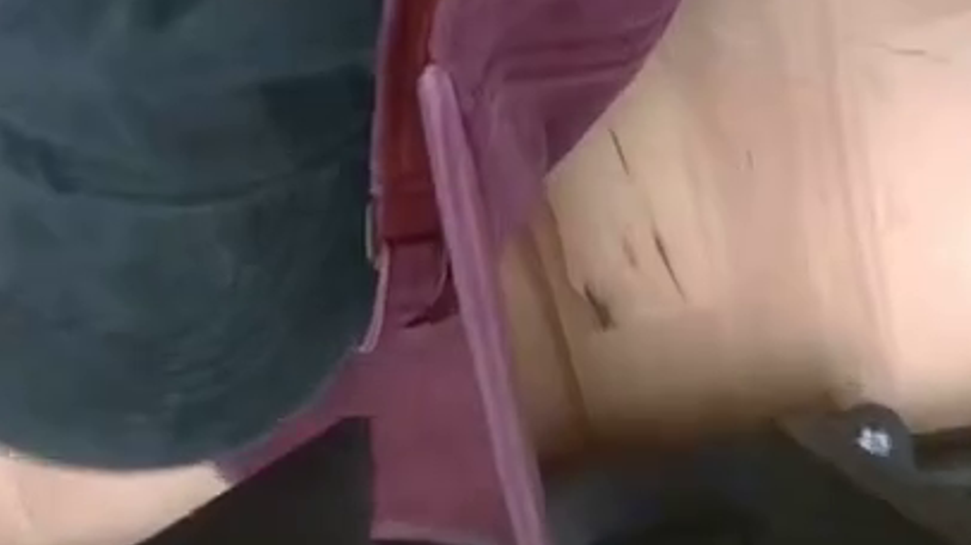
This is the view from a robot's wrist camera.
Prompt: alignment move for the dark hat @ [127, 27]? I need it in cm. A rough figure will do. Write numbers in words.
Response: eight centimetres left, then six centimetres up

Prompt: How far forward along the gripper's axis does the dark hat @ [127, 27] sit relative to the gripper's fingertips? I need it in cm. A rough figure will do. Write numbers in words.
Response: five centimetres

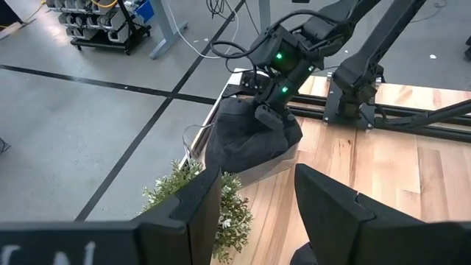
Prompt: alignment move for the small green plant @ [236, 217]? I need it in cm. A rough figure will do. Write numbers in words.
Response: one centimetre left, then twenty centimetres down

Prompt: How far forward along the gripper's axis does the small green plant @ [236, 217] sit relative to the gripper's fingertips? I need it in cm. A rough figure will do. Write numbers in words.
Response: twenty-two centimetres

